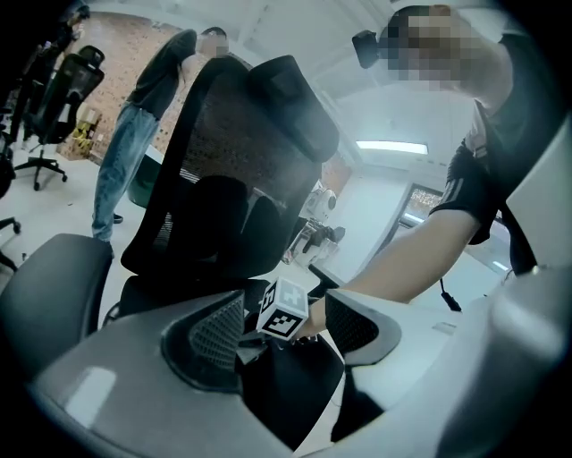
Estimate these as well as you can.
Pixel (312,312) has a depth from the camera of 8.6 in.
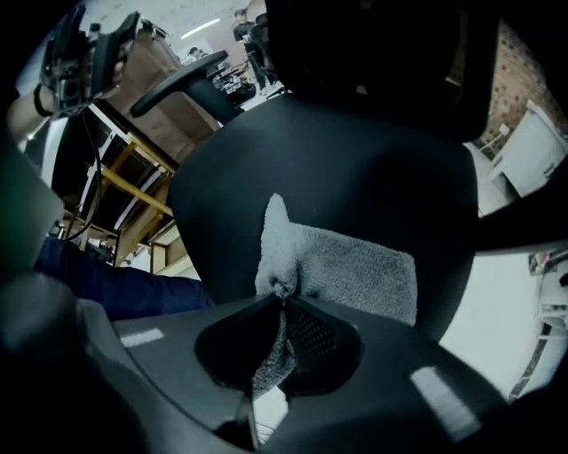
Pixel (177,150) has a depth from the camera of 18.9 in.
